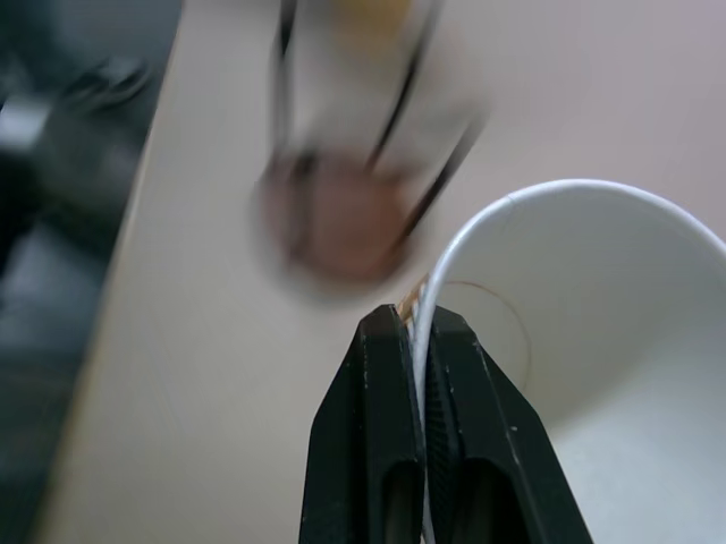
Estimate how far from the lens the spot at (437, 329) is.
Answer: 7.5 centimeters
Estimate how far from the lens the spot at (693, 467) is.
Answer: 11.1 centimeters
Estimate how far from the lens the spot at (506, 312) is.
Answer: 13.7 centimeters
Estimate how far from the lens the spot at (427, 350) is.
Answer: 7.3 centimeters
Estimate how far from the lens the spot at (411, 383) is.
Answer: 6.6 centimeters
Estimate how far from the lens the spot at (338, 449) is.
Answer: 6.1 centimeters
